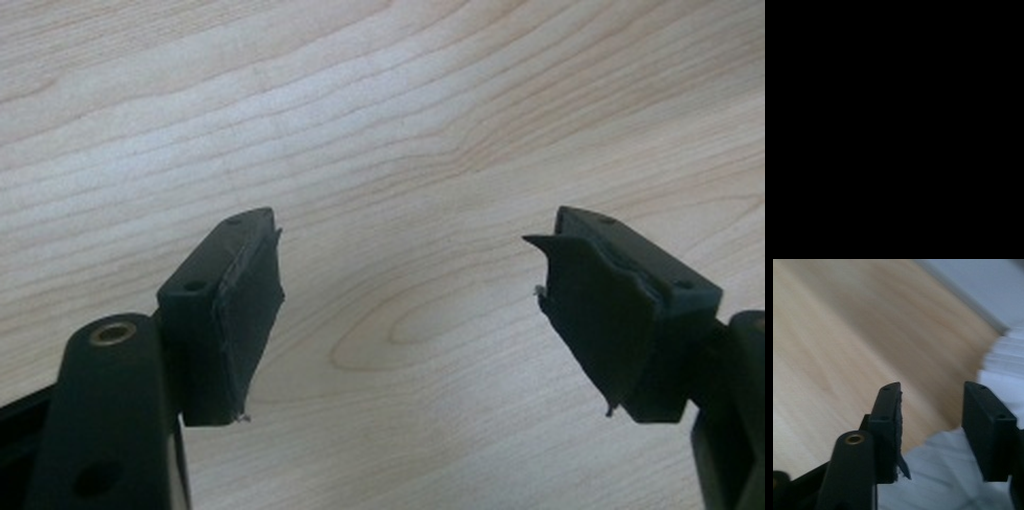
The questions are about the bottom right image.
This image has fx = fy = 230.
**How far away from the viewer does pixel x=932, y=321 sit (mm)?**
192 mm

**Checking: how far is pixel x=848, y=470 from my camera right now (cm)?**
5.7 cm

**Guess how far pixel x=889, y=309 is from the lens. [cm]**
19.5 cm

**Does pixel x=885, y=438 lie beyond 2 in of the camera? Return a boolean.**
True

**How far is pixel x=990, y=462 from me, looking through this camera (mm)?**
72 mm

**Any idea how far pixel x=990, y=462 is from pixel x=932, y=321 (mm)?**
144 mm

